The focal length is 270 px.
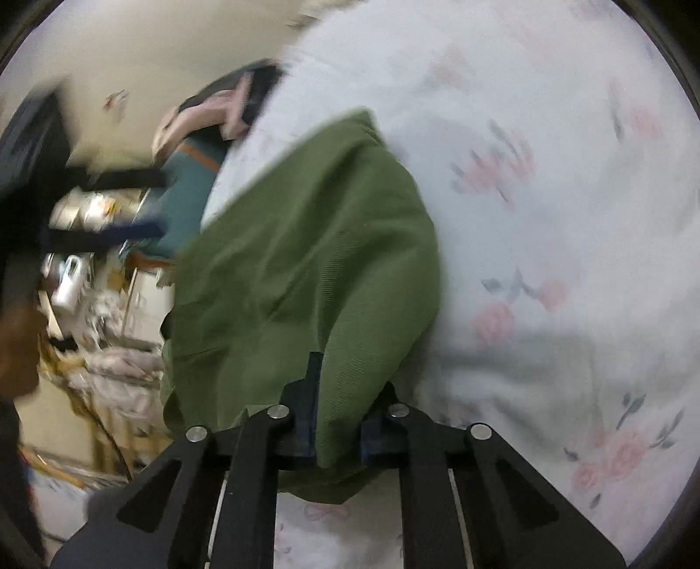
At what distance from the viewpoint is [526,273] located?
8.8 centimetres

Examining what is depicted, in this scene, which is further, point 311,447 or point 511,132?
point 511,132

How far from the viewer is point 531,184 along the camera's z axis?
0.292 ft

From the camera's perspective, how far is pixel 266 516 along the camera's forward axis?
41mm

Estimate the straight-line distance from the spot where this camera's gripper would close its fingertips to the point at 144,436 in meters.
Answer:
1.644

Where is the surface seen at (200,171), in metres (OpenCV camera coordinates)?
(-0.426, -0.366, 0.686)

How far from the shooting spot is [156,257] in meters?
0.476

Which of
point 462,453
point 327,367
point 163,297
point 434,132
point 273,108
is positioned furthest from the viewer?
point 163,297

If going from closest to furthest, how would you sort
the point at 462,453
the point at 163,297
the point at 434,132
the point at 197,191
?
1. the point at 462,453
2. the point at 434,132
3. the point at 197,191
4. the point at 163,297

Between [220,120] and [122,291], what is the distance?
2.444m

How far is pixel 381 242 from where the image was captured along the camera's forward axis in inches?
4.02

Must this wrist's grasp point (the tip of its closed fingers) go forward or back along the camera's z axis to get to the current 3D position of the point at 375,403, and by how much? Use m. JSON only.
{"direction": "back", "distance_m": 0.044}

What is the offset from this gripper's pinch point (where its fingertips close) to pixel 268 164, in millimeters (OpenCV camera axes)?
(-113, -235, 249)

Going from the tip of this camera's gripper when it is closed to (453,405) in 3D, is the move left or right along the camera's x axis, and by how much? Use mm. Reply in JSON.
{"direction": "right", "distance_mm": 47}

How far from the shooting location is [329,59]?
346 mm

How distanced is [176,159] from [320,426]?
862mm

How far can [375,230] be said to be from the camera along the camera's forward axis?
102 millimetres

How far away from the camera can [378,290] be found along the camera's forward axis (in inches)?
3.71

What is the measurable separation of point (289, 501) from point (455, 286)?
19.3 cm

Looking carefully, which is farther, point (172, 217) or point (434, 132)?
point (172, 217)

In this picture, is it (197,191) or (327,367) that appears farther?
(197,191)

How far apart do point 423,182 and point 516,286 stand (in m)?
0.083

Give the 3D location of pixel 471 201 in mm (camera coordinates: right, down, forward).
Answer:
(64, -44, 115)

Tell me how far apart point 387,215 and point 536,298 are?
6.9 cm

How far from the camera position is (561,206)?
0.077m

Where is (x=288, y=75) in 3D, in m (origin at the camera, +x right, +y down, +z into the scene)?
(-0.148, -0.625, 0.584)

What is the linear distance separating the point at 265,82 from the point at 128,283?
2.615m
